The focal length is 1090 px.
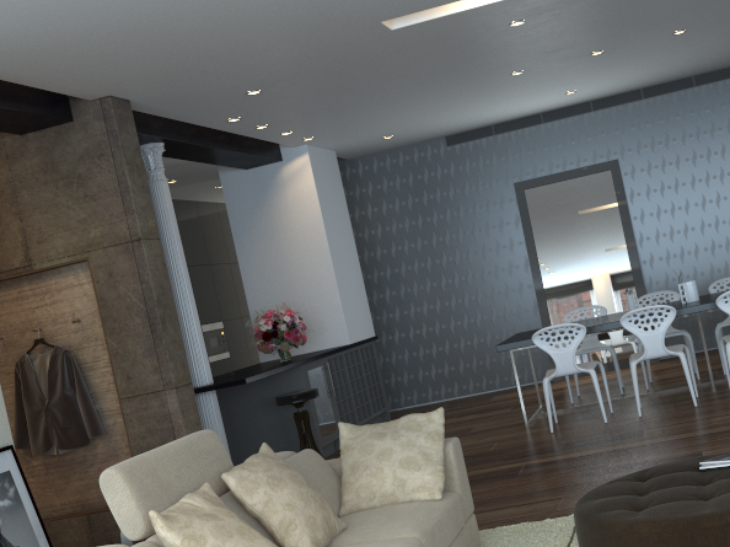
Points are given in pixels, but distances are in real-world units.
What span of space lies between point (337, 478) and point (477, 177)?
776 cm

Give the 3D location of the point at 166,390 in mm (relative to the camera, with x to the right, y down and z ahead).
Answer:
(-1309, 777, 7360)

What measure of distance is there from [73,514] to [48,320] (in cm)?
134

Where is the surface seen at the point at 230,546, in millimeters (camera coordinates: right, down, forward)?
(-443, 904, 3638)

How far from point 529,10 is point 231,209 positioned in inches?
192

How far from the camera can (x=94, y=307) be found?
24.9 feet

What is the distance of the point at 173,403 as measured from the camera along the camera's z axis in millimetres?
7347

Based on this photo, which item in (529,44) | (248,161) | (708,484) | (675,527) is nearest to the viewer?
(675,527)

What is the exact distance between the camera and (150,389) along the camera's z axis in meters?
7.39

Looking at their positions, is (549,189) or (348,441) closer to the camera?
(348,441)

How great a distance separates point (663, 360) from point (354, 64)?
567 cm

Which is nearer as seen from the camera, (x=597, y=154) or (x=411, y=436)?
(x=411, y=436)

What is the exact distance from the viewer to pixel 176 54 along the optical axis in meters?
6.70

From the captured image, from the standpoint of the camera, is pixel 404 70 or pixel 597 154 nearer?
pixel 404 70

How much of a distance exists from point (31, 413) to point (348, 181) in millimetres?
6035

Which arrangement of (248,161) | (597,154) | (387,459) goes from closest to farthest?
1. (387,459)
2. (248,161)
3. (597,154)

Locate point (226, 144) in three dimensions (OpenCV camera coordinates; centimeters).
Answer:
(-122, -114, 989)

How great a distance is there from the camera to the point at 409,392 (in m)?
12.8

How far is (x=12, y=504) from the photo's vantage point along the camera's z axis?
5417 millimetres

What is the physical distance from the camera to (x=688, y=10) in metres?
8.31

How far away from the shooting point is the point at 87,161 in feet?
24.5

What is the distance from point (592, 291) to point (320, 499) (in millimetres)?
8092

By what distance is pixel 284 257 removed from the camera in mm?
11220
